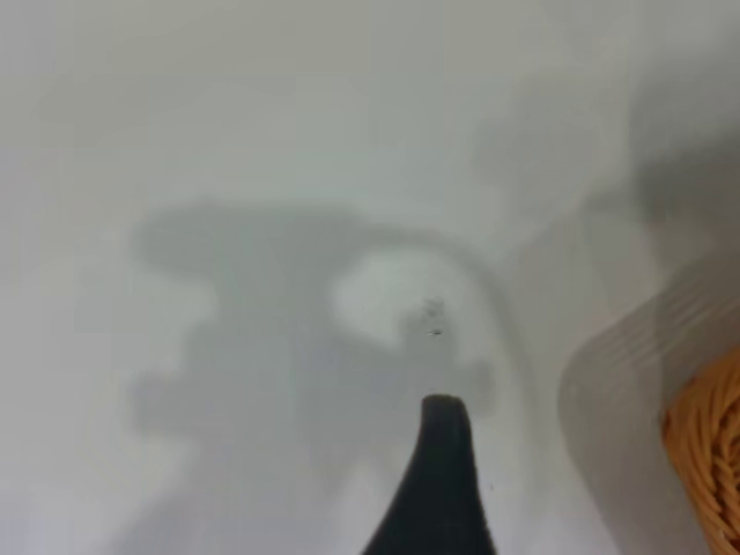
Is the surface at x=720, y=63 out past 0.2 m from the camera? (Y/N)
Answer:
Y.
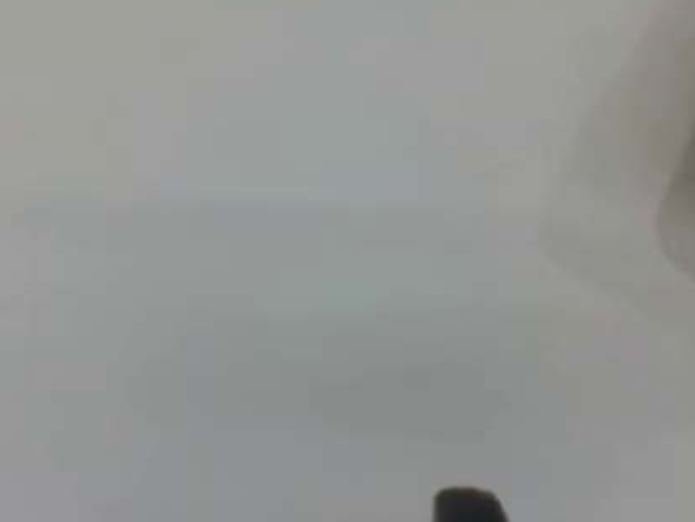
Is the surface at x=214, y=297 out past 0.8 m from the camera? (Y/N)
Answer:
N.
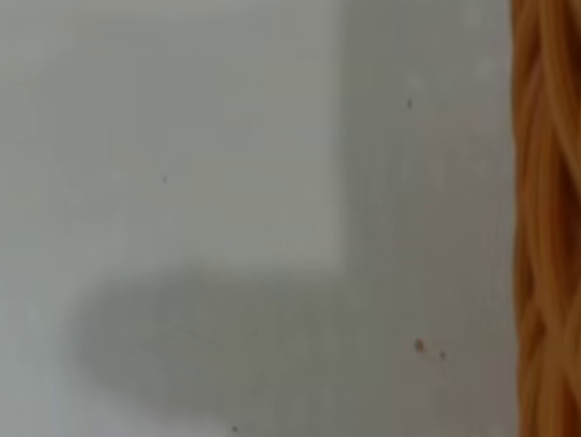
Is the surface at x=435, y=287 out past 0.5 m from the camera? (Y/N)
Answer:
N.
